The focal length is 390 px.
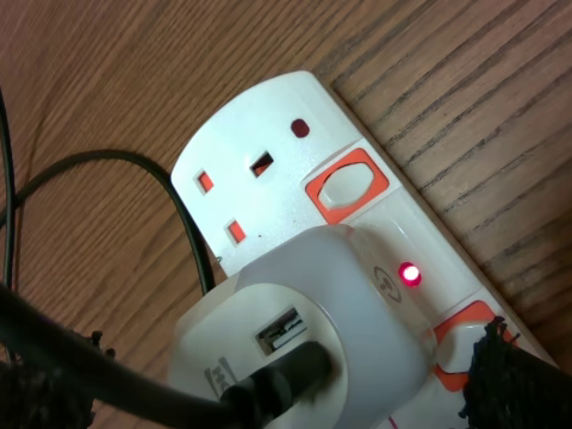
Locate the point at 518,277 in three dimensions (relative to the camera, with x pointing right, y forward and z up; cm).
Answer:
(7.0, 11.5, -1.9)

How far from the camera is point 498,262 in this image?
4.64 inches

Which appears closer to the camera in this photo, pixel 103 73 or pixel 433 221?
pixel 433 221

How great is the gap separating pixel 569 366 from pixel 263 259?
0.09 m

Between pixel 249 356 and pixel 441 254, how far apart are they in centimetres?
5.9

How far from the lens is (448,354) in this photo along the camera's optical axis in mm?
102

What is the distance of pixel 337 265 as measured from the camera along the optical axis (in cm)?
8.5

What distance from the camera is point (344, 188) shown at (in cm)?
11.7

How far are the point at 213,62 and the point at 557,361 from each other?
0.17 meters

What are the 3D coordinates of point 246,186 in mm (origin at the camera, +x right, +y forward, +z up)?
(-13, 132, 10)

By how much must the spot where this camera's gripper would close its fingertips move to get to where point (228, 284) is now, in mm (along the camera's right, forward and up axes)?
(-16, 7, 16)

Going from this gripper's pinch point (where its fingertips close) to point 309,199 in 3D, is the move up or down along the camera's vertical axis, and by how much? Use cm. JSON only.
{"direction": "up", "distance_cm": 3.9}

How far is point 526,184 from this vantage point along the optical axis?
0.375 feet

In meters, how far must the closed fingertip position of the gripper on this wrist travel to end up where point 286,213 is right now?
0.04

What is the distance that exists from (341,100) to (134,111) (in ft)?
0.36

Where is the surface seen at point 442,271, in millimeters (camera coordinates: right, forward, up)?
(43, 106, -16)

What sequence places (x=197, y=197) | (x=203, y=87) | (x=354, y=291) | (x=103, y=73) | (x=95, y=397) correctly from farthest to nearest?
(x=103, y=73), (x=203, y=87), (x=197, y=197), (x=354, y=291), (x=95, y=397)

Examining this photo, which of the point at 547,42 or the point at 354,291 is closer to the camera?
the point at 354,291

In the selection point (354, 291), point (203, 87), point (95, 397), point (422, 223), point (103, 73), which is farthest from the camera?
point (103, 73)

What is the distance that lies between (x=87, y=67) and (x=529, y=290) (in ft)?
0.76

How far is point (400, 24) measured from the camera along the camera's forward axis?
0.13 m

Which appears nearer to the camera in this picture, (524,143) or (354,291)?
(354,291)

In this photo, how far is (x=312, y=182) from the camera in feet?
0.39

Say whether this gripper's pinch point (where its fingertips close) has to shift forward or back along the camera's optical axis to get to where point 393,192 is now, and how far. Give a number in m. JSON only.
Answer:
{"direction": "forward", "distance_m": 0.019}

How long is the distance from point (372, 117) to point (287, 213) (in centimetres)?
4.8

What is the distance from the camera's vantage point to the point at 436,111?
12.6cm

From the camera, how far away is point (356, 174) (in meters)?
0.12
